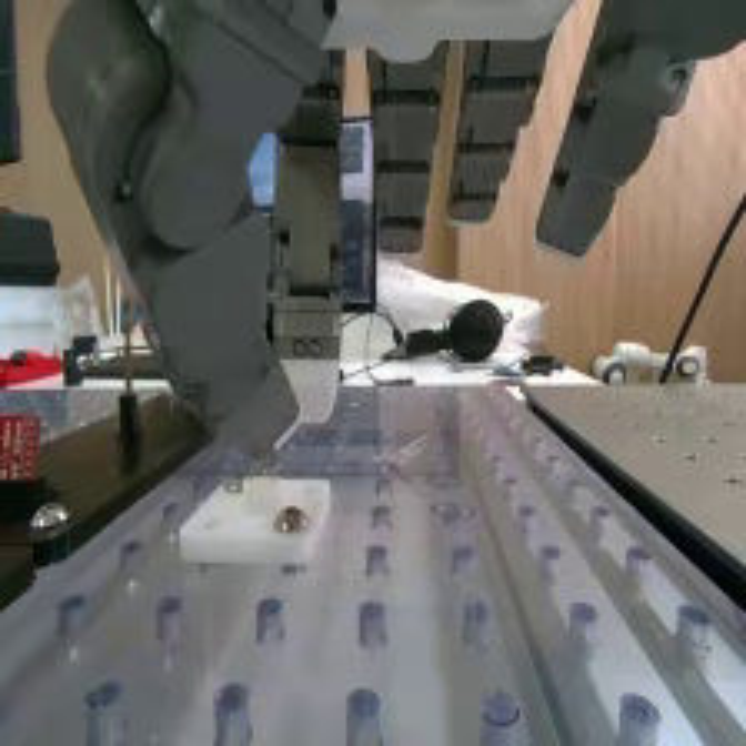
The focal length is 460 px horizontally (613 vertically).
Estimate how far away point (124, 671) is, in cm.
9.2
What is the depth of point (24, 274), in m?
1.18
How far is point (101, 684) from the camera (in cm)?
8.9
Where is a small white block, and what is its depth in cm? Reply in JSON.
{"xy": [228, 527], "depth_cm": 13.1}
